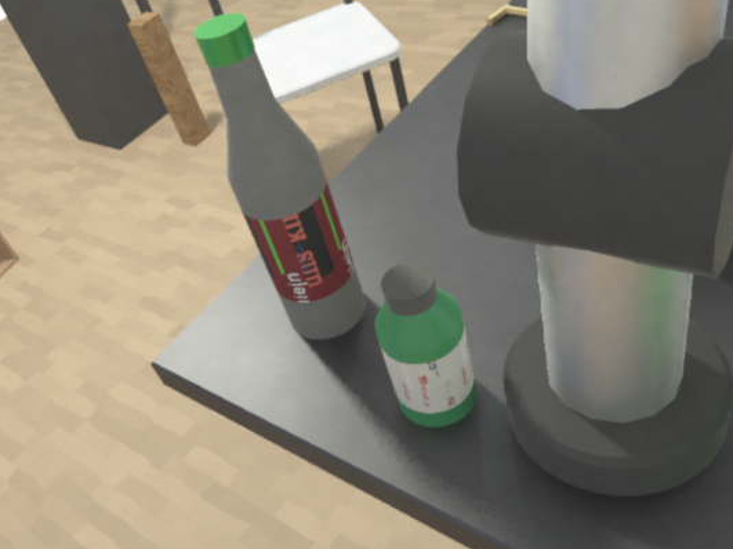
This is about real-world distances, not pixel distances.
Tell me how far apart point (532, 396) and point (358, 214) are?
0.269 meters

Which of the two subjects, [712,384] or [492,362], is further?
[492,362]

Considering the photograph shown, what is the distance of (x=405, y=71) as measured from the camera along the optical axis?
9.016ft

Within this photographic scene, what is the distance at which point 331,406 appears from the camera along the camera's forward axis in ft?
1.574

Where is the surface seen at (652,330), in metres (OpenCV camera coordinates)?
(0.132, 0.026, 0.338)

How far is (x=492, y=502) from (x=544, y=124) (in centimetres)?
22.5

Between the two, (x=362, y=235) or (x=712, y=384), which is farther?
(x=362, y=235)

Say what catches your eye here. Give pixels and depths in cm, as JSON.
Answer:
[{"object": "bottle", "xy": [425, 346], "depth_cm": 40.1}]

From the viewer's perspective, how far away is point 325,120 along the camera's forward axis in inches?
103.01

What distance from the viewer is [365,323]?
1.735 feet

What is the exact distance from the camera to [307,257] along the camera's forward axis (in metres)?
0.473

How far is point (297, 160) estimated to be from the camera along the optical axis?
0.436 m

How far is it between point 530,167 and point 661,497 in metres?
0.212

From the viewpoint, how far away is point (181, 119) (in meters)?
2.624

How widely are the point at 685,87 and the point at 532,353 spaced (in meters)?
0.208

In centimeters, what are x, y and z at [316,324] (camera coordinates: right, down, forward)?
(-3.6, 3.6, 51.6)

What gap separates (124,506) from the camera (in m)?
1.581
